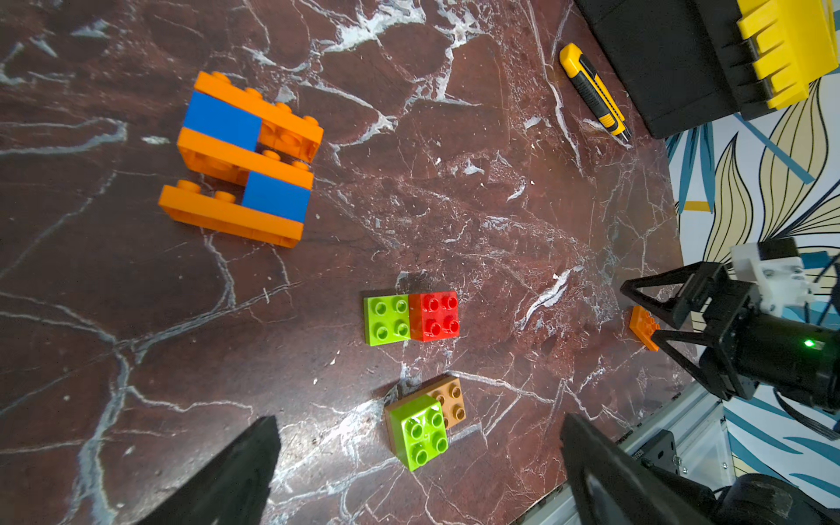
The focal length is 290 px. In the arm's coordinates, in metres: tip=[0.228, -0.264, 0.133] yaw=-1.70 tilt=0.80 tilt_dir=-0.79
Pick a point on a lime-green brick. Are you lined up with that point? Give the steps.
Lime-green brick: at (418, 431)
Spot straight below the gripper: (322, 364)
Offset right in the picture ≈ 0.057 m
Offset up in the picture ≈ -0.040 m
Picture right, in the arm's axes = (cos(yaw), sin(yaw)) = (cos(-1.70), sin(-1.70)) = (-0.129, -0.992)
Picture up, in the arm's axes = (-sin(yaw), cos(yaw)) = (0.992, -0.129)
Move = offset right × picture right + offset up × picture up = 0.057 × (-0.129, -0.992) + (-0.040) × (0.992, -0.129) = (-0.047, -0.051) m
Target = tip + move = (0.228, -0.264) + (-0.047, -0.051) = (0.181, -0.315) m
Distance to move = √((-0.047)² + (-0.051)²) = 0.069 m
Lined up (within 0.02 m)? 0.069 ≥ 0.02, so no
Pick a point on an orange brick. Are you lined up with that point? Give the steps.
Orange brick: at (290, 134)
Spot straight below the gripper: (322, 364)
Offset right in the picture ≈ -0.031 m
Offset up in the picture ≈ 0.130 m
Picture right, in the arm's axes = (cos(yaw), sin(yaw)) = (cos(-1.70), sin(-1.70)) = (-0.129, -0.992)
Picture up, in the arm's axes = (-sin(yaw), cos(yaw)) = (0.992, -0.129)
Move = offset right × picture right + offset up × picture up = -0.031 × (-0.129, -0.992) + 0.130 × (0.992, -0.129) = (0.133, 0.014) m
Target = tip + move = (0.228, -0.264) + (0.133, 0.014) = (0.361, -0.250) m
Distance to move = √(0.133² + 0.014²) = 0.134 m
Lined up (within 0.02 m)? 0.134 ≥ 0.02, so no
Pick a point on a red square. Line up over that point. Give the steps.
Red square: at (433, 309)
Spot straight below the gripper: (322, 364)
Offset right in the picture ≈ 0.067 m
Offset up in the picture ≈ 0.034 m
Picture right, in the arm's axes = (cos(yaw), sin(yaw)) = (cos(-1.70), sin(-1.70)) = (-0.129, -0.992)
Picture up, in the arm's axes = (-sin(yaw), cos(yaw)) = (0.992, -0.129)
Move = offset right × picture right + offset up × picture up = 0.067 × (-0.129, -0.992) + 0.034 × (0.992, -0.129) = (0.025, -0.071) m
Target = tip + move = (0.228, -0.264) + (0.025, -0.071) = (0.253, -0.335) m
Distance to move = √(0.025² + (-0.071)²) = 0.075 m
Lined up before the move (within 0.02 m)? 0.075 ≥ 0.02, so no
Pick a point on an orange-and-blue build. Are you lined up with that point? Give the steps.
Orange-and-blue build: at (237, 130)
Spot straight below the gripper: (322, 364)
Offset right in the picture ≈ -0.057 m
Offset up in the picture ≈ 0.124 m
Picture right, in the arm's axes = (cos(yaw), sin(yaw)) = (cos(-1.70), sin(-1.70)) = (-0.129, -0.992)
Picture up, in the arm's axes = (-sin(yaw), cos(yaw)) = (0.992, -0.129)
Move = offset right × picture right + offset up × picture up = -0.057 × (-0.129, -0.992) + 0.124 × (0.992, -0.129) = (0.130, 0.041) m
Target = tip + move = (0.228, -0.264) + (0.130, 0.041) = (0.358, -0.223) m
Distance to move = √(0.130² + 0.041²) = 0.136 m
Lined up (within 0.02 m)? 0.136 ≥ 0.02, so no
